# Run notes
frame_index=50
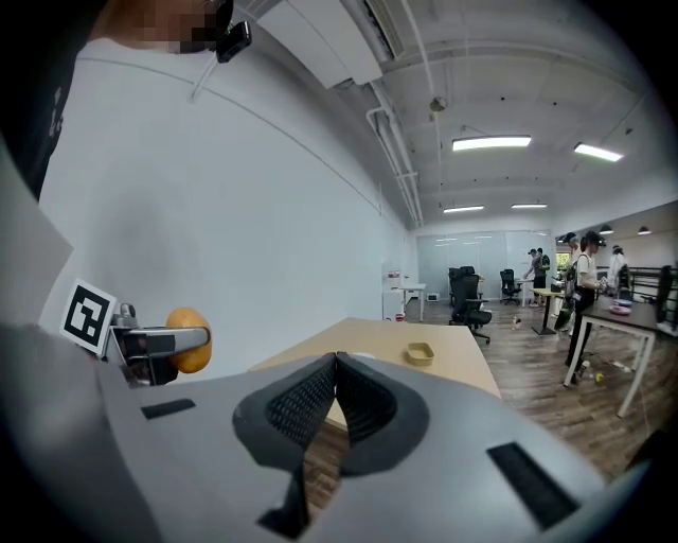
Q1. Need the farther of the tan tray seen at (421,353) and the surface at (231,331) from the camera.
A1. tan tray seen at (421,353)

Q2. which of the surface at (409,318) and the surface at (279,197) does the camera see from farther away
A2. surface at (409,318)

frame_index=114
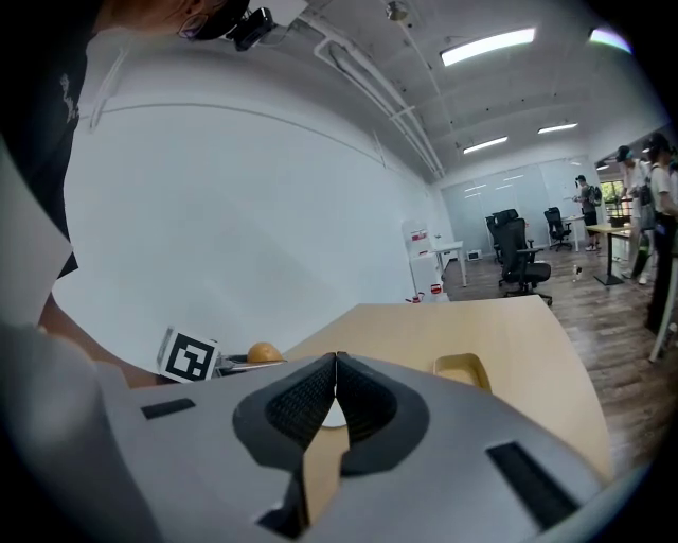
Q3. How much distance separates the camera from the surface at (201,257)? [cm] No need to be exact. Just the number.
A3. 48

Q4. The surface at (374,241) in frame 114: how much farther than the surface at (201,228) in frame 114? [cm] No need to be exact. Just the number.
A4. 83

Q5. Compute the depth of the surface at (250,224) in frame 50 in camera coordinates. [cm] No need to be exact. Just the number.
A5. 67

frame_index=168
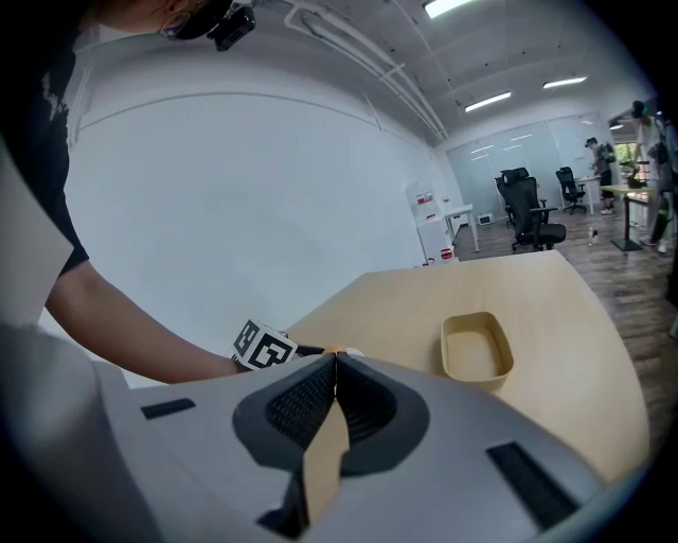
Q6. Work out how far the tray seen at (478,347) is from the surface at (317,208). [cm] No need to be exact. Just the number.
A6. 88

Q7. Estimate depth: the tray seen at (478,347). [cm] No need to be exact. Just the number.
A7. 23

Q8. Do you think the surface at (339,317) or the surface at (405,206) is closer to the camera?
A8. surface at (339,317)

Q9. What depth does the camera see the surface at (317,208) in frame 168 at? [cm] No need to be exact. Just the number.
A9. 84

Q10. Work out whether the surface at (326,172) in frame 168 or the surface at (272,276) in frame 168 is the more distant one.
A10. surface at (326,172) in frame 168

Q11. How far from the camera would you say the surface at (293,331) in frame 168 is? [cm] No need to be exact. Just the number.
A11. 63

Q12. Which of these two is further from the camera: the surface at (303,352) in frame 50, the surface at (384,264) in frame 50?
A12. surface at (384,264) in frame 50

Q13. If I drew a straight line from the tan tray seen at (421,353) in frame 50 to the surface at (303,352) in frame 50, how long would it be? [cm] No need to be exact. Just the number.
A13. 60

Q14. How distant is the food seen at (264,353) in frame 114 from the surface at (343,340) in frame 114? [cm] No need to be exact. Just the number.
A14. 47

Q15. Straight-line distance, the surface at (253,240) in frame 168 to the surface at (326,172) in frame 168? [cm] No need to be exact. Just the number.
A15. 64

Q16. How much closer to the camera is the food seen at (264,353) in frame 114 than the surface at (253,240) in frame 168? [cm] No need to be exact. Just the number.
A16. 39

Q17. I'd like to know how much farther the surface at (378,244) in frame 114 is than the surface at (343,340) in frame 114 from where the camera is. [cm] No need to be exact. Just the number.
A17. 72

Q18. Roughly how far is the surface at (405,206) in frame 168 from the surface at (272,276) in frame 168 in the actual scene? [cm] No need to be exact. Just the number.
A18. 152

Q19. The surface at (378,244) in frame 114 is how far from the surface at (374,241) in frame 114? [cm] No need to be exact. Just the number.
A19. 7

